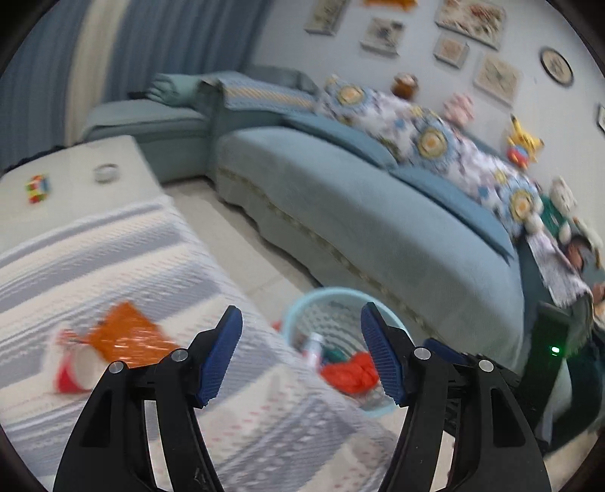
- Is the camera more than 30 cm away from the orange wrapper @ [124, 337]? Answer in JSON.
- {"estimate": false}
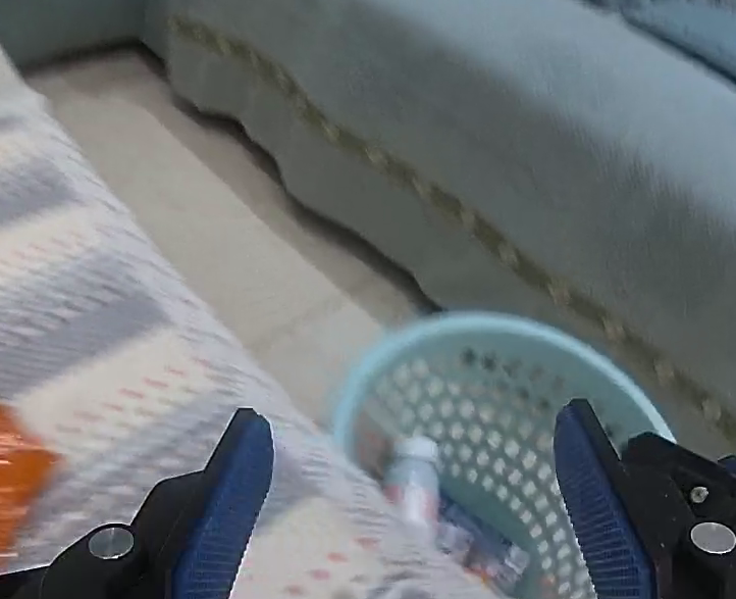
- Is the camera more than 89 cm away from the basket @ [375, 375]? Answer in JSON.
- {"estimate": false}
